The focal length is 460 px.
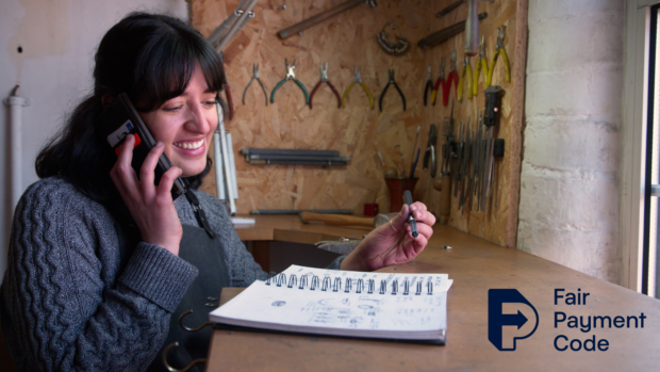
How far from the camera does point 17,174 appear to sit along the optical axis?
1.90m

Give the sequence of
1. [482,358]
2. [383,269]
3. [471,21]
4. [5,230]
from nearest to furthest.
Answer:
[482,358]
[383,269]
[471,21]
[5,230]

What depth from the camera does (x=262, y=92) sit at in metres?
2.40

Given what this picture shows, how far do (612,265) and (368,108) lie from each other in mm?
1464

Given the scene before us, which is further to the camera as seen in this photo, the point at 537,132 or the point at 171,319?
the point at 537,132

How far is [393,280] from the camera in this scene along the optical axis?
77 cm

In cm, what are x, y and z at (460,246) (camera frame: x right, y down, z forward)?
(44, 20, 155)

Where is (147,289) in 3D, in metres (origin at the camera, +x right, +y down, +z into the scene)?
(-0.31, 0.18, 0.78)

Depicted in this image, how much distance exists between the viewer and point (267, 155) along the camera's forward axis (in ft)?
7.80

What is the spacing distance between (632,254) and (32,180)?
224 cm

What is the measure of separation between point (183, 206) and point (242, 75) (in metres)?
1.35

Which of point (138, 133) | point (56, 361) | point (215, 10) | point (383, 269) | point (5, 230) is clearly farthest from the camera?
point (215, 10)

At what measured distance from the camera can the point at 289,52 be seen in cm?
242

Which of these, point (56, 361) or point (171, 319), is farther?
point (171, 319)

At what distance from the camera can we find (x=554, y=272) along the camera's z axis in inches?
45.0

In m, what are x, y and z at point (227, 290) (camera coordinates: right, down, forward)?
(-0.18, 0.18, 0.81)

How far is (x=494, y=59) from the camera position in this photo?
1.63 meters

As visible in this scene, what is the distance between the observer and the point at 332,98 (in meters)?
2.48

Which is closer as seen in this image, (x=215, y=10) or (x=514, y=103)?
(x=514, y=103)

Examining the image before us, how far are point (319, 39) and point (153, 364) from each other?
1.92 m

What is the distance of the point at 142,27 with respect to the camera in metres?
0.94

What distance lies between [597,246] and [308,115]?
152 centimetres

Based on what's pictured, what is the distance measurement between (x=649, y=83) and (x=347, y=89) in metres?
1.45
